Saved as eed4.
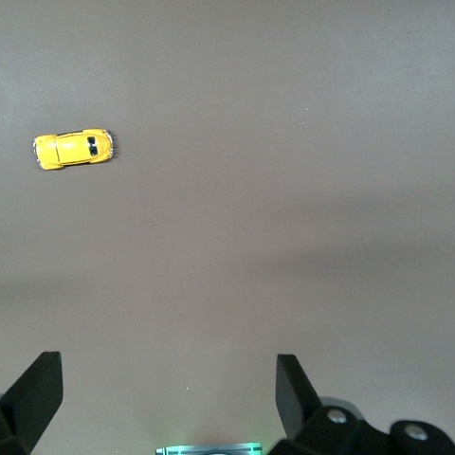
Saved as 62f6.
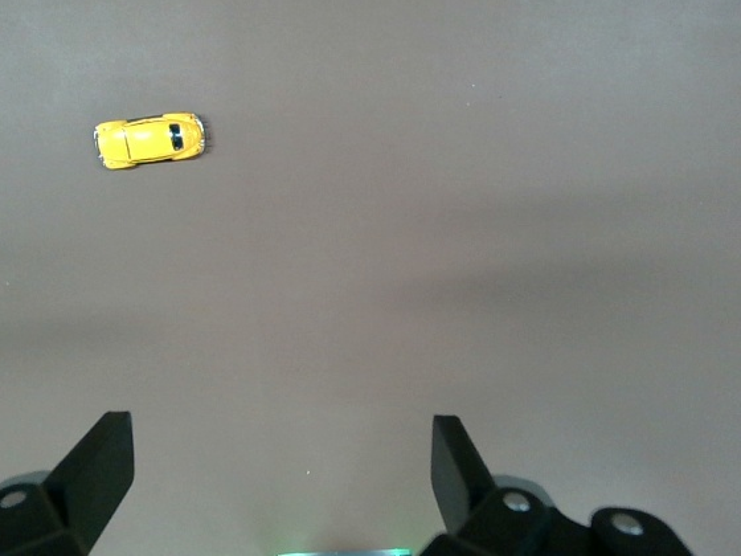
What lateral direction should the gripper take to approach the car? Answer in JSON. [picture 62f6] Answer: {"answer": "left"}
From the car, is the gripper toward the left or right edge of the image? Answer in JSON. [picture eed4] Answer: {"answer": "right"}
